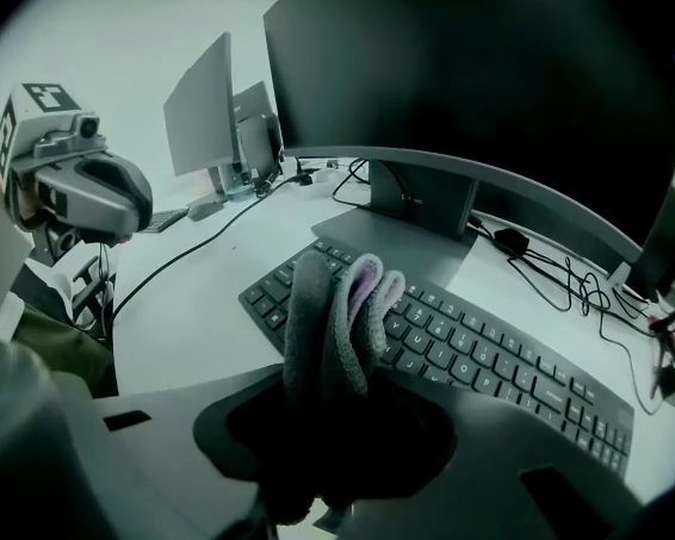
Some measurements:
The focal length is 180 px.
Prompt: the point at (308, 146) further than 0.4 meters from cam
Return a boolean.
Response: False

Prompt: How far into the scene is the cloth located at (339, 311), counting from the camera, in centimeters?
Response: Roughly 8.8 centimeters from the viewpoint.

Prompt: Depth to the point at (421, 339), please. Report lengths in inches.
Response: Approximately 4.7 inches.

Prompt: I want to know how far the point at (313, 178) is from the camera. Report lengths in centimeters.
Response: It's roughly 44.9 centimeters from the lens.

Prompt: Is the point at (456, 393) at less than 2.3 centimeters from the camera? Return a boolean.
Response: False

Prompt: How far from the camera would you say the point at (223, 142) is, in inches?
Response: It's about 12.8 inches away.

